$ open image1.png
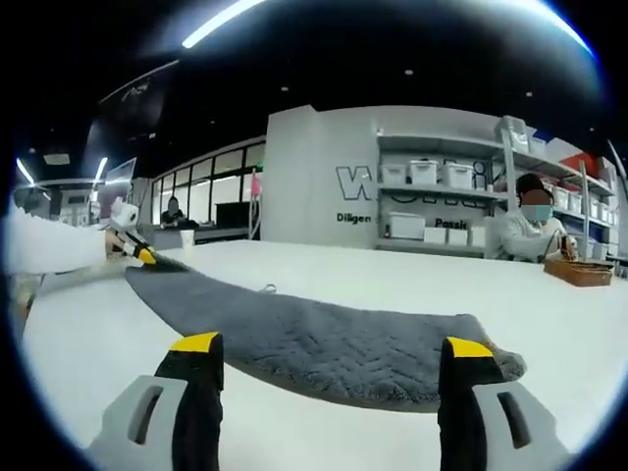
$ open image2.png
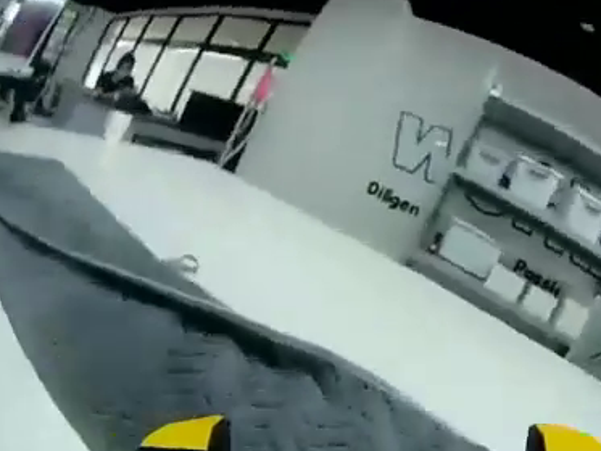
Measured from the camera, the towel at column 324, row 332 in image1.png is 23.1 cm away.
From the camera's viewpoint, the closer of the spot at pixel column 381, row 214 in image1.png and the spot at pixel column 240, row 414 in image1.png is the spot at pixel column 240, row 414 in image1.png.
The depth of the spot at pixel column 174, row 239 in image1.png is 210.2 cm.
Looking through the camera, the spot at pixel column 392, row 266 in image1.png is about 64.2 cm away.
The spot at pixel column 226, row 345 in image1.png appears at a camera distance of 18.4 cm.
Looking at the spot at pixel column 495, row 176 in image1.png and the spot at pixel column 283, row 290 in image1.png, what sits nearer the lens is the spot at pixel column 283, row 290 in image1.png.
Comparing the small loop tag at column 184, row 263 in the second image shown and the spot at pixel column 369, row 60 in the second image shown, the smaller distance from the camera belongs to the small loop tag at column 184, row 263 in the second image shown.
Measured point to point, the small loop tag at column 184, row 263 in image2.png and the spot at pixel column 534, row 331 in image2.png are 252.8 cm apart.
